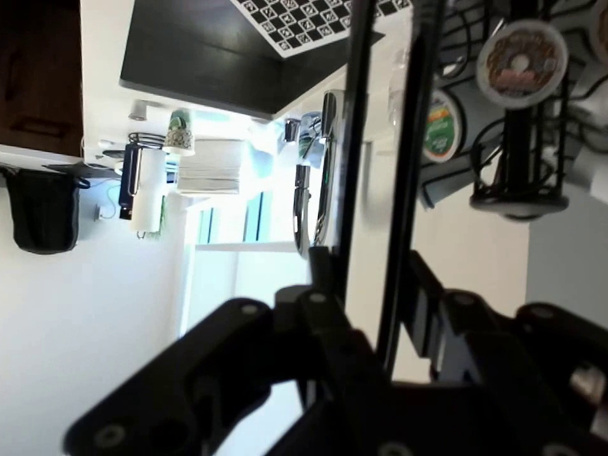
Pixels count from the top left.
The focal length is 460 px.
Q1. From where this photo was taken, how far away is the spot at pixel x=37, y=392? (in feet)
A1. 9 feet

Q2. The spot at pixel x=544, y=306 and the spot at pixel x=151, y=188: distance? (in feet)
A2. 5 feet

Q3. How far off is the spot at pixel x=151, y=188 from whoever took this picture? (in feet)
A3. 5 feet

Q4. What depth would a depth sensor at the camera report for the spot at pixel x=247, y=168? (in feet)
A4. 5 feet

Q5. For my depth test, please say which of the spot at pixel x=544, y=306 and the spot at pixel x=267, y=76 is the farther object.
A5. the spot at pixel x=267, y=76

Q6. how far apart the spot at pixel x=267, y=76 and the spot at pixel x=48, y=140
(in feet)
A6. 5 feet

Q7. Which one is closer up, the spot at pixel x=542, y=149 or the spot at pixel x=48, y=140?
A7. the spot at pixel x=542, y=149

